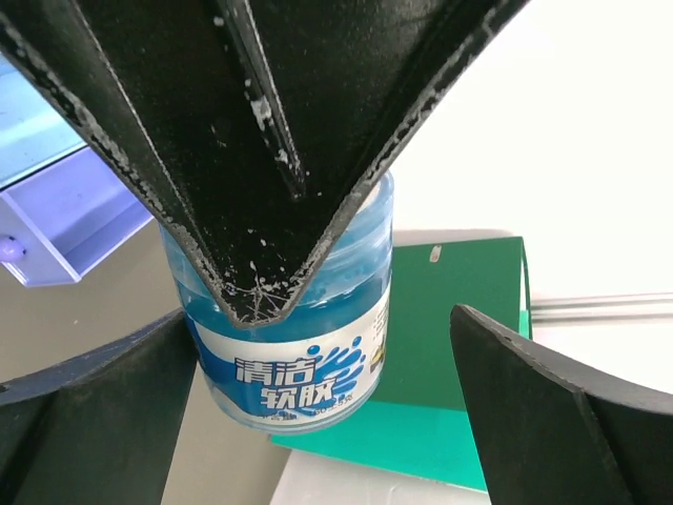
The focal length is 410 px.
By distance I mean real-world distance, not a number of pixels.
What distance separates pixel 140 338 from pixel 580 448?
0.327 ft

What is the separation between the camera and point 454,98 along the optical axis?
0.496 meters

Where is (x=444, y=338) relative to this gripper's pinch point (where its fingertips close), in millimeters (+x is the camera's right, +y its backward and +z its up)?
(128, -325, -74)

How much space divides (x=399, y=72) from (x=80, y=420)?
0.272 feet

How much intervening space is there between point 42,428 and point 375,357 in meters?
0.087

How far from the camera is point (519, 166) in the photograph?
524mm

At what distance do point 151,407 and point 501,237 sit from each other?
0.569 metres

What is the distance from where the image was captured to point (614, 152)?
0.473m

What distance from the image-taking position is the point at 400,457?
489mm

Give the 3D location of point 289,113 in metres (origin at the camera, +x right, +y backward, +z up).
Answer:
(-0.007, -0.063, 0.022)

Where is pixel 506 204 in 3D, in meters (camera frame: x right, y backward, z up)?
(0.233, -0.563, 0.070)

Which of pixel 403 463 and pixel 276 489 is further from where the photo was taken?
pixel 276 489

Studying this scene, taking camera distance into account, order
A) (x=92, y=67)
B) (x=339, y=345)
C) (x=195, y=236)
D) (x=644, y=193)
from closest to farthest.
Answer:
(x=92, y=67), (x=195, y=236), (x=339, y=345), (x=644, y=193)

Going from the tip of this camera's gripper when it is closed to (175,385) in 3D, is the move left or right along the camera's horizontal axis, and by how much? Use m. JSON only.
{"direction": "left", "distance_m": 0.044}

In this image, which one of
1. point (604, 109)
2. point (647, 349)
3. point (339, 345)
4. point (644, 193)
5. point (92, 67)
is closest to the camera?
point (92, 67)

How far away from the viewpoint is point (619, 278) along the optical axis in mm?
570

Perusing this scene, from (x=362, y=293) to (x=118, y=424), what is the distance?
0.210 feet

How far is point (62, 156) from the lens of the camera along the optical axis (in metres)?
0.364

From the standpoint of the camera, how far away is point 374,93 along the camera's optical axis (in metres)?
0.062

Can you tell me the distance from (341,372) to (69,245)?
13.33 inches

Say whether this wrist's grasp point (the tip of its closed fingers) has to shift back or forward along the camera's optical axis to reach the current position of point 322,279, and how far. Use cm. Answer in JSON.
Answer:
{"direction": "back", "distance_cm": 5.1}

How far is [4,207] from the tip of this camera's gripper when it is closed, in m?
0.249

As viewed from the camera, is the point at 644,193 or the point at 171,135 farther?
the point at 644,193

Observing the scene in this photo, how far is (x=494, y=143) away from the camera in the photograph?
1.693 feet

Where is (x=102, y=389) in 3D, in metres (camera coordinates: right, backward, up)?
(-0.048, -0.084, -0.027)

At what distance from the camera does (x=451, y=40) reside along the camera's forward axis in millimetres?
55

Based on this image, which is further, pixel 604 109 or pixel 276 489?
pixel 276 489
